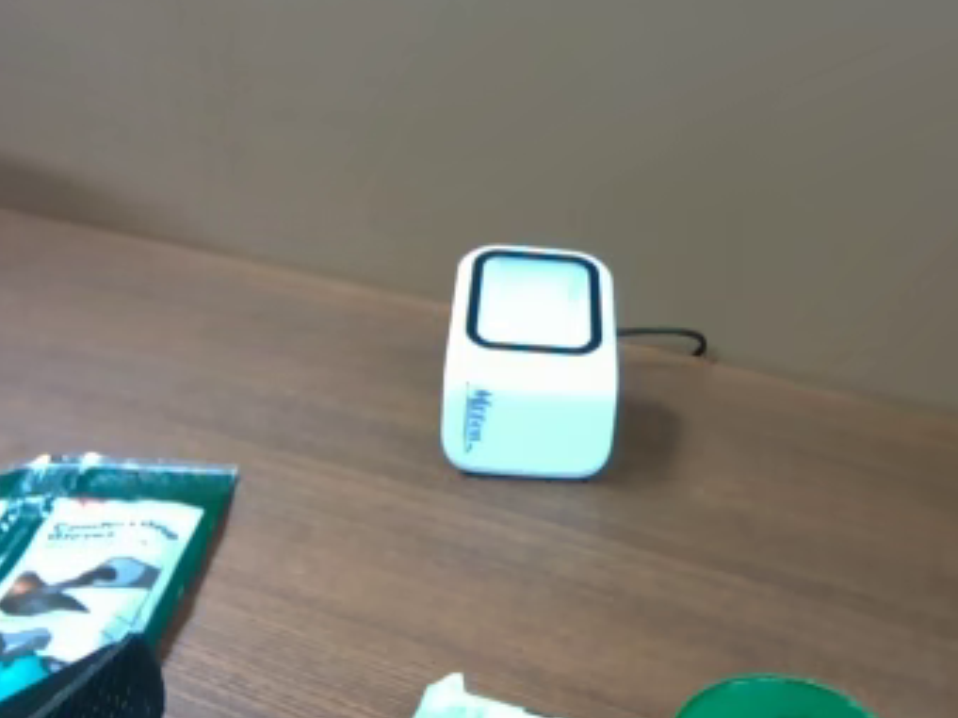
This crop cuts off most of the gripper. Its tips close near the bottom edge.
Input: What lateral correction lines the TCP up with the package seen at (38, 558)?
Options: left 0.22 meters | right 0.22 meters
Output: left 0.22 meters
Input: How far forward along the gripper's axis does the package seen at (38, 558) sit relative to the gripper's fingertips?
Options: 0.46 meters | 0.22 meters | 0.10 meters
Output: 0.22 meters
